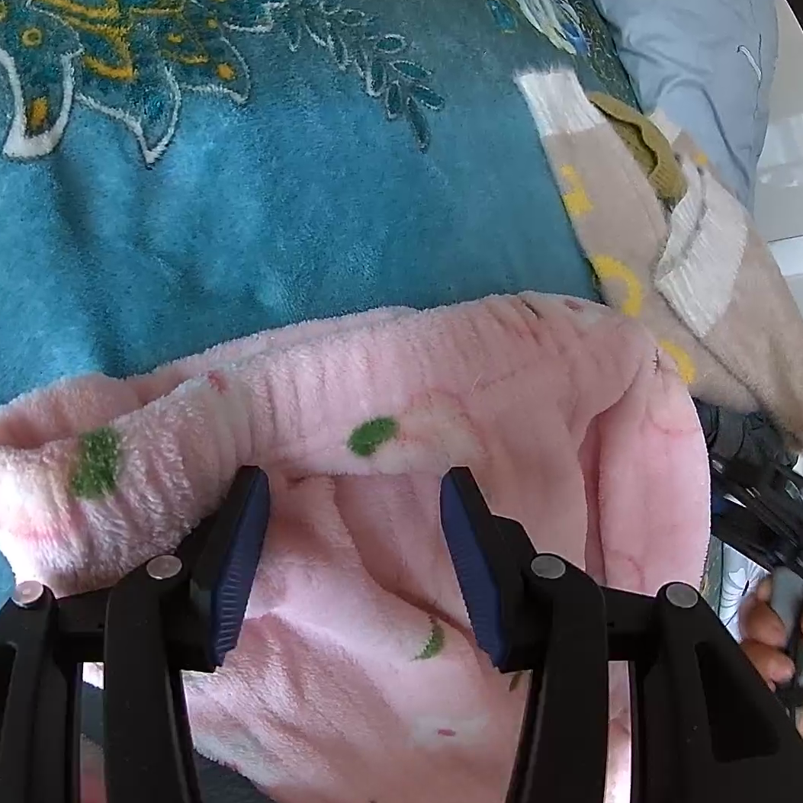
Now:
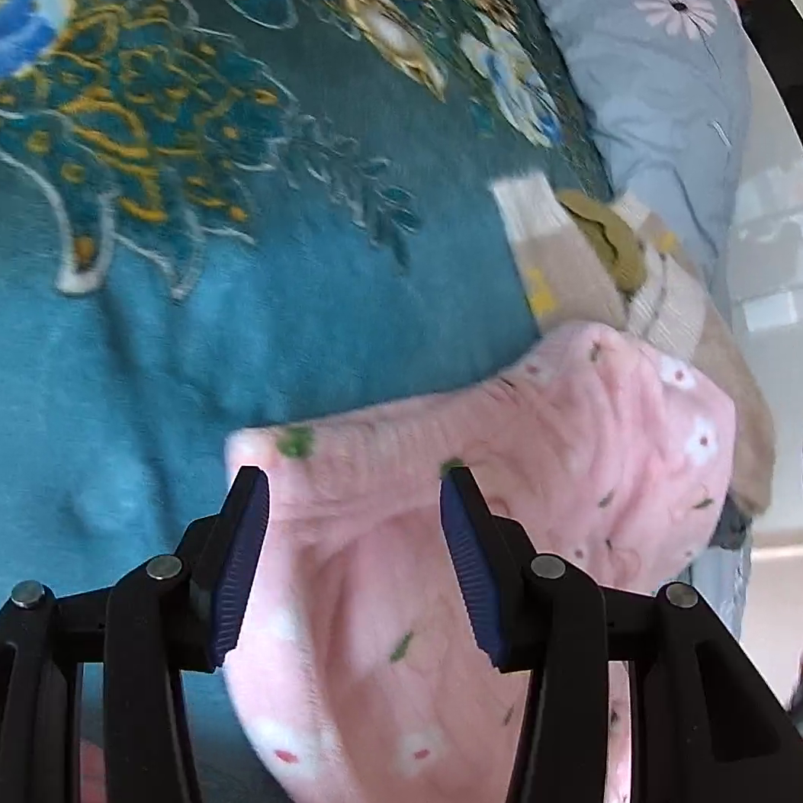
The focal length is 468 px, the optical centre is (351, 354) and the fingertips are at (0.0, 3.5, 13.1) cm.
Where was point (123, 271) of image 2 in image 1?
[83, 133]
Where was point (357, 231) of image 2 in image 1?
[369, 100]
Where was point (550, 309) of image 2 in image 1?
[587, 211]
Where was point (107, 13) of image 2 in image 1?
out of view
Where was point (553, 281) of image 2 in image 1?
[588, 182]
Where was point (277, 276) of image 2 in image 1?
[274, 137]
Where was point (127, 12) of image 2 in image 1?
out of view
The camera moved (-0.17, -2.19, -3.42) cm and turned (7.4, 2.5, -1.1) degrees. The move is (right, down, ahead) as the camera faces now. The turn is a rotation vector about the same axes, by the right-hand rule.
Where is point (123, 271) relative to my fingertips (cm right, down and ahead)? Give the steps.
In image 1: (83, 133)
Lens distortion: too large to triangulate
Depth by eye ~ 14.1 cm
Right of the camera ~ -7.6 cm
Down from the camera ~ -2.8 cm
From the fingertips = (right, down, depth) - fingertips = (-7.6, -2.8, 14.1) - (0.0, 3.5, 13.1) = (-7.6, -6.3, 1.0) cm
Is that point where the fingertips would close? no
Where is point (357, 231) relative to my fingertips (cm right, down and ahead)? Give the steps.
In image 1: (369, 100)
Lens distortion: too large to triangulate
Depth by eye ~ 21.6 cm
Right of the camera = (x - centre x) * depth / focal length = (357 - 351) * 21.6 / 468 = 0.3 cm
Down from the camera = (y - centre y) * depth / focal length = (231 - 354) * 21.6 / 468 = -5.7 cm
From the fingertips = (right, down, depth) - fingertips = (0.3, -5.7, 21.6) - (0.0, 3.5, 13.1) = (0.3, -9.2, 8.5) cm
Is that point where the fingertips would close? no
